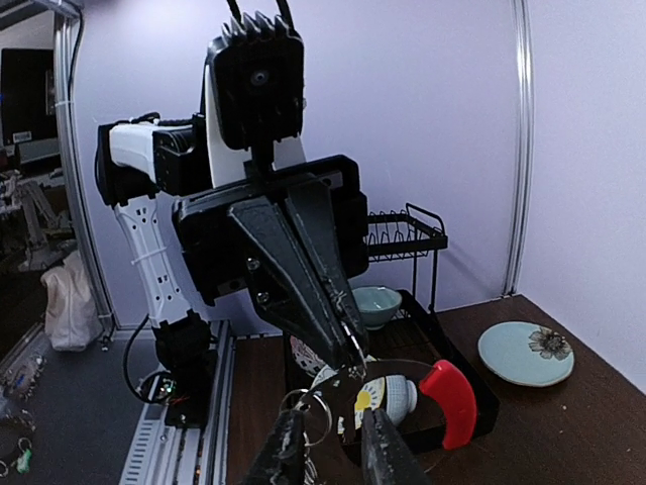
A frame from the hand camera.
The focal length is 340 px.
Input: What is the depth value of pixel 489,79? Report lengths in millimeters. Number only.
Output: 660
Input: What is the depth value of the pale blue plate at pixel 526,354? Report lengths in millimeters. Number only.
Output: 552
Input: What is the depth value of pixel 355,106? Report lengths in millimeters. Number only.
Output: 639
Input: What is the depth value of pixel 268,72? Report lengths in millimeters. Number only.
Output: 118
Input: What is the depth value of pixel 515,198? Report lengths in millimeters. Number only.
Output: 767
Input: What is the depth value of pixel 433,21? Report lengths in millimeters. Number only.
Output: 600
